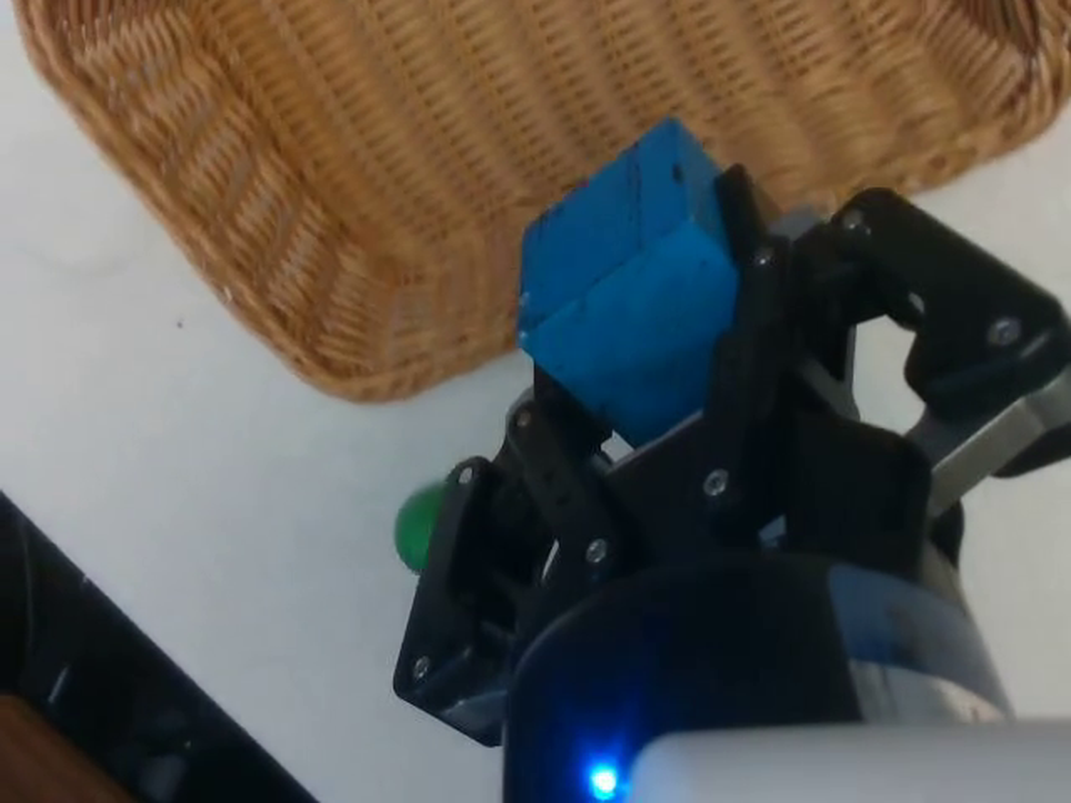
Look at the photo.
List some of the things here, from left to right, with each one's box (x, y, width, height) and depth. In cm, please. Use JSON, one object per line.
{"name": "brown wicker basket", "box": [17, 0, 1054, 400], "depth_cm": 39.9}
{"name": "green ball", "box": [395, 482, 50, 92], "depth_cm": 47.8}

